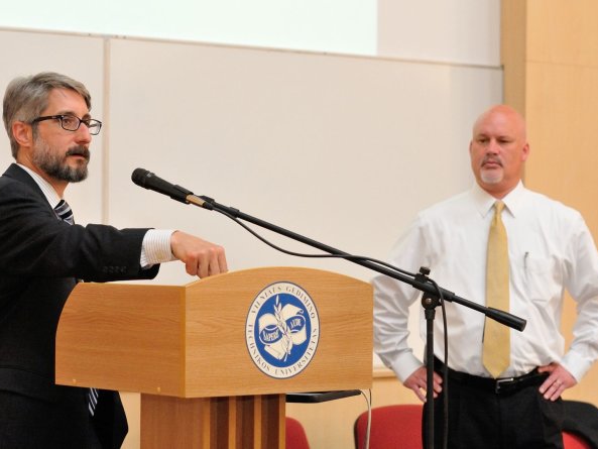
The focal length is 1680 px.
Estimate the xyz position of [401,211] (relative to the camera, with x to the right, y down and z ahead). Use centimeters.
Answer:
(52, -7, 846)

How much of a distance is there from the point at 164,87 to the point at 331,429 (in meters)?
1.86

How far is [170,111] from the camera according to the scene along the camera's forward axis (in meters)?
7.69

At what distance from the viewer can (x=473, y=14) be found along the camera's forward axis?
353 inches

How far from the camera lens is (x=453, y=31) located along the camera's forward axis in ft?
29.0

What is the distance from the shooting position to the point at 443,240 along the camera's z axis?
6571mm

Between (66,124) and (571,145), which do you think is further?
(571,145)

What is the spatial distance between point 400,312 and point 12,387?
2.82 meters

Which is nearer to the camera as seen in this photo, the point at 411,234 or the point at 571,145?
the point at 411,234

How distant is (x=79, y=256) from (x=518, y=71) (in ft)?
16.4

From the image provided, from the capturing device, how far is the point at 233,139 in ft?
25.9

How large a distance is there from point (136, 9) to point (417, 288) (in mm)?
3764

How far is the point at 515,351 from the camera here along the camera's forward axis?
6.14 metres

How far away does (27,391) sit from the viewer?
13.8ft

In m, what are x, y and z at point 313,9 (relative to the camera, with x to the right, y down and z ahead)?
(0.07, -1.07, 8.39)

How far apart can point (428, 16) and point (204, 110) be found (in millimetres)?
1574

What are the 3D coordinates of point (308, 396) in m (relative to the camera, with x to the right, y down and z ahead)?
(0.02, 0.41, 4.05)

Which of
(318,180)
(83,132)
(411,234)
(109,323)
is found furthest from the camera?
(318,180)

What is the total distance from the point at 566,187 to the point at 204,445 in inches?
207

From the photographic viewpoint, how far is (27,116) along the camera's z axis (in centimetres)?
466

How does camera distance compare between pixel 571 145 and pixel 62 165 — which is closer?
pixel 62 165

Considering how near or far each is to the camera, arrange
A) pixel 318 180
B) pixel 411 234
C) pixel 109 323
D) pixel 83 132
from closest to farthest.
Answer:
pixel 109 323 < pixel 83 132 < pixel 411 234 < pixel 318 180

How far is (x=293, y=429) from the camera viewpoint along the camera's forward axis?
749 centimetres
